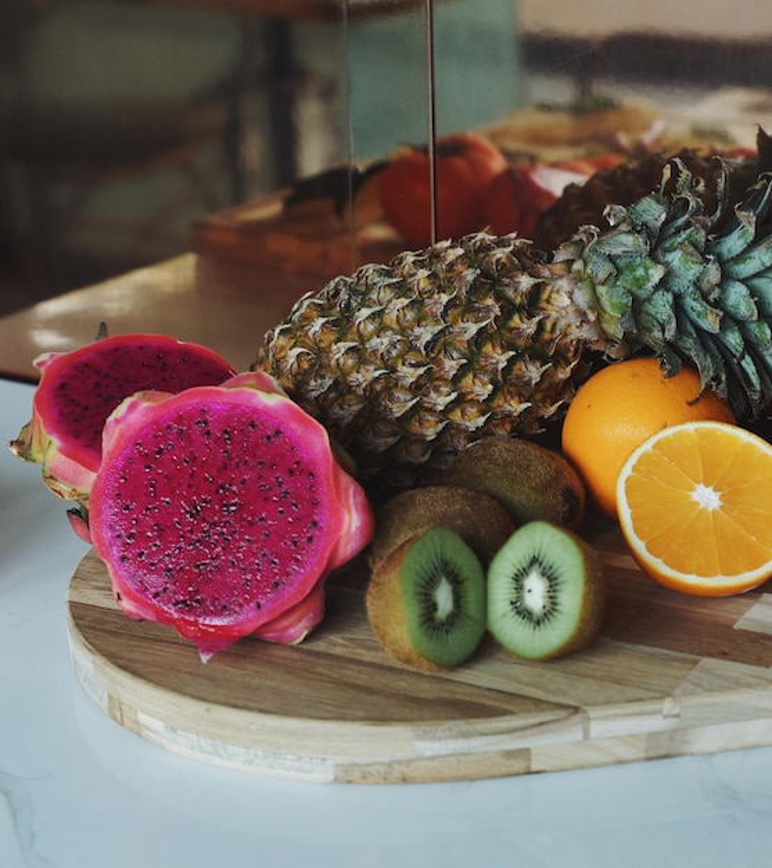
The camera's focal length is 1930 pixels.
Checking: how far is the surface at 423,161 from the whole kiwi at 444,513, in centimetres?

32.1 cm

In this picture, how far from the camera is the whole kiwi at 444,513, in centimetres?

75.1 cm

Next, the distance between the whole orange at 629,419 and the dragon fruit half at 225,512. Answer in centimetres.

17.9 cm

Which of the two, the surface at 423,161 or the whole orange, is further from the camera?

the surface at 423,161

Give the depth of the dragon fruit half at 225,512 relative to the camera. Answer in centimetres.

73.4 cm

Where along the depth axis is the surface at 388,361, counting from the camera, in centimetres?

81.7 cm

